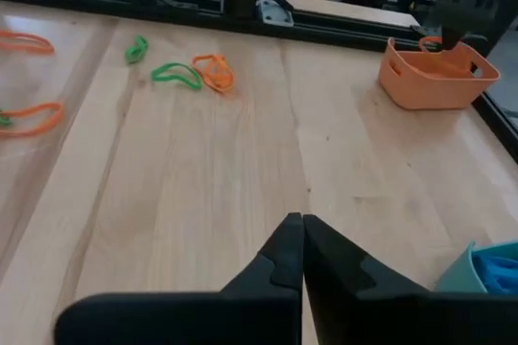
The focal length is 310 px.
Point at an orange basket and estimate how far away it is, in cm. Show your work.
Position in the image: (429, 80)
Endpoints: (379, 74), (498, 71)
Span in pixels = √((498 − 379)² + (74 − 71)²) = 119 px
True span ≈ 16.6 cm
Depth = focal length × true span ÷ span in pixels = 310 × 16.6 ÷ 119 = 43.2 cm
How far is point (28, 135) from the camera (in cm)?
28.9
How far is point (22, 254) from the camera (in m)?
0.224
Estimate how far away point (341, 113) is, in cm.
40.4
